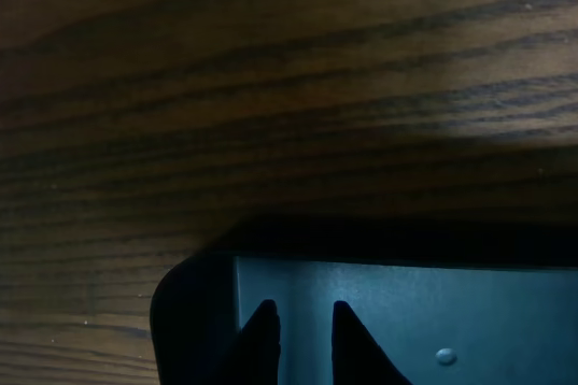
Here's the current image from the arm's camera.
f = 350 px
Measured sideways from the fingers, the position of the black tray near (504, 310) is 7.2 cm right.
